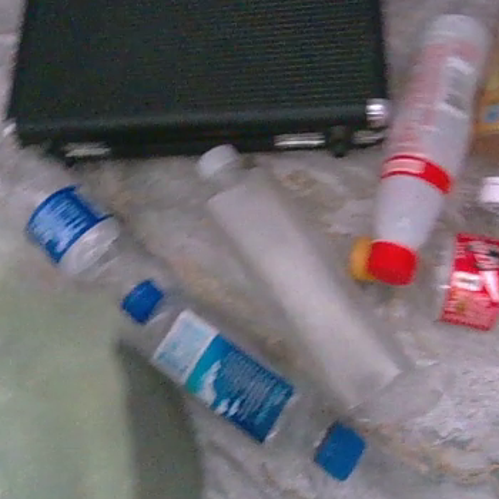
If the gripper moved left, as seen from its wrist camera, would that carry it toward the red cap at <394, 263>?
No.
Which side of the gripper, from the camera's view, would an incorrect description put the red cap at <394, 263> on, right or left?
Left.
